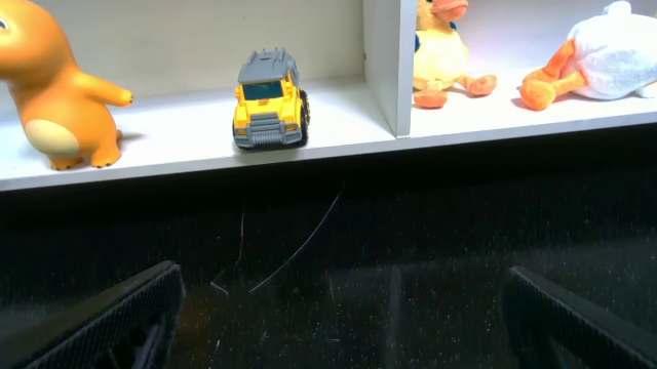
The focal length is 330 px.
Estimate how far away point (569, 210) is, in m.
0.34
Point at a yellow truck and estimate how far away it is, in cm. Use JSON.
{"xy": [271, 103], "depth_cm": 25.2}
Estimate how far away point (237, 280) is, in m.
0.30
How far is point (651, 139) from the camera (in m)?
0.43
